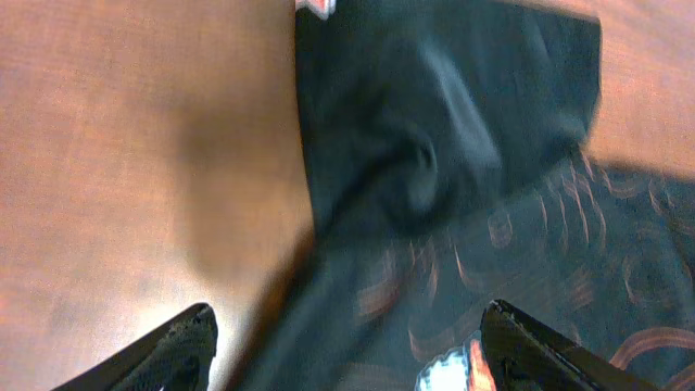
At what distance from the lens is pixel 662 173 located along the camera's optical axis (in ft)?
0.828

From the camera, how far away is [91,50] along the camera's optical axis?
6.04 inches

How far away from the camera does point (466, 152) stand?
205 mm

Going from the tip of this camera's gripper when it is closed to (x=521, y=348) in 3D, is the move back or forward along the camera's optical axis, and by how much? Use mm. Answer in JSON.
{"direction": "back", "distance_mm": 20}

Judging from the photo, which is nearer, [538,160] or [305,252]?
[305,252]

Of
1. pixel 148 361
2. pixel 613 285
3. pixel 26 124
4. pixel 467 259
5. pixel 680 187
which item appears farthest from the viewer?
pixel 680 187

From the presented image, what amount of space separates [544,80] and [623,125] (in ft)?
0.239

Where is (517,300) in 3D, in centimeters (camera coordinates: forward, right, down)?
(21.3, 10.1, 6.3)

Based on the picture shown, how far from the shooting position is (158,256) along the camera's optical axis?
0.159 meters

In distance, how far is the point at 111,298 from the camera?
0.501 feet

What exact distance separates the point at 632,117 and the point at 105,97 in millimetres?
320

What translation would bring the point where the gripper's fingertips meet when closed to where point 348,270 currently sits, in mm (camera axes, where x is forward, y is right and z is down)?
(88, 0, 5)

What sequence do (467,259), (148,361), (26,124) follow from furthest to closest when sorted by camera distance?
(467,259), (26,124), (148,361)

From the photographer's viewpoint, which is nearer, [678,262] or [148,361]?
[148,361]

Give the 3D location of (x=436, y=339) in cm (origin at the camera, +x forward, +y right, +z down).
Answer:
(19.7, 4.8, 8.0)

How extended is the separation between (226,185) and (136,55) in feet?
0.231

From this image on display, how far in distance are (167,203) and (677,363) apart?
349 millimetres

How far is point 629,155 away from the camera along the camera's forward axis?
0.798 feet

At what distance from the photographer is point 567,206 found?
226 millimetres

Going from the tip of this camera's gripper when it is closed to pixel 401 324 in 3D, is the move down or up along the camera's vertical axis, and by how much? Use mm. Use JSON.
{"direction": "down", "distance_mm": 36}

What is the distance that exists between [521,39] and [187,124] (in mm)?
203

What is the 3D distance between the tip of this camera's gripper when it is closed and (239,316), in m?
0.092

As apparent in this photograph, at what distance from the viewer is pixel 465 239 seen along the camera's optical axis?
204 millimetres

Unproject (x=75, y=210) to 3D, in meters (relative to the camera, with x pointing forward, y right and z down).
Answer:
(0.150, -0.118, 0.006)

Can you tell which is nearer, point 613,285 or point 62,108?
point 62,108

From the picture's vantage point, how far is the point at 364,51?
18.8cm
